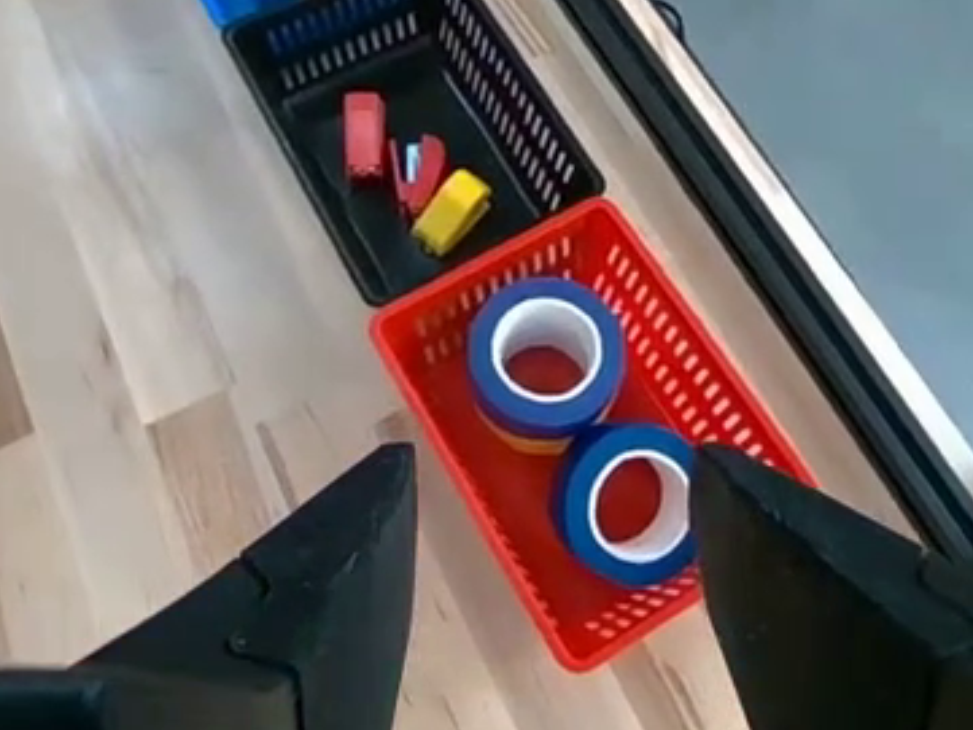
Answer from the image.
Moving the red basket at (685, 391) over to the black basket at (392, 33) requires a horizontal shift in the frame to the left.
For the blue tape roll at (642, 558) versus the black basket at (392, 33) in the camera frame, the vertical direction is down.
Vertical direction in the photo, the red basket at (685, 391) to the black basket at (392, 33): up.
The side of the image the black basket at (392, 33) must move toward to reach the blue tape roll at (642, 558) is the right.
